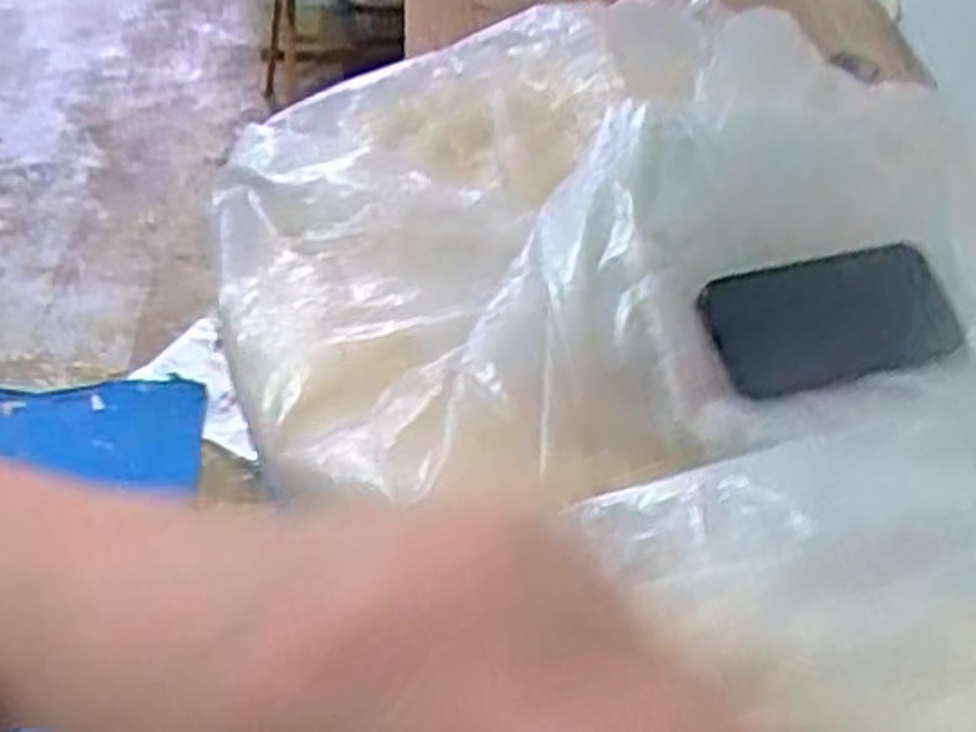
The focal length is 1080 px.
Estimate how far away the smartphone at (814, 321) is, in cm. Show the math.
Edge pixels: (713, 347), (947, 294)
Real size across the line of sight ≈ 13.6 cm
Apparent size = √((947 - 713)² + (347 - 294)²) = 240 px
Distance = focal length · real size / apparent size = 1080 · 13.6 / 240 = 61.2 cm
